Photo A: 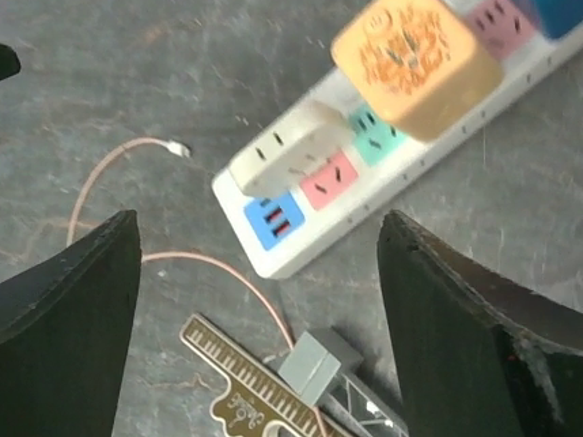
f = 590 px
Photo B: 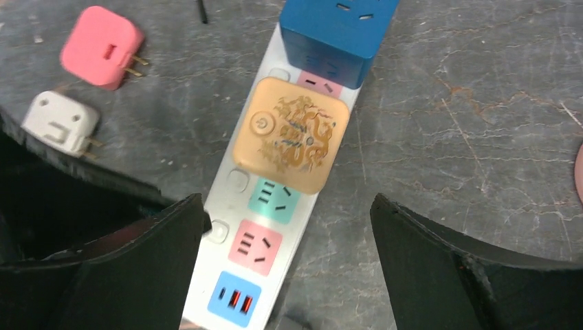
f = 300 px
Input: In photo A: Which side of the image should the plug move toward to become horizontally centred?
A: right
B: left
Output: B
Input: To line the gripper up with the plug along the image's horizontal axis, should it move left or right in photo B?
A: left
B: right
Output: A
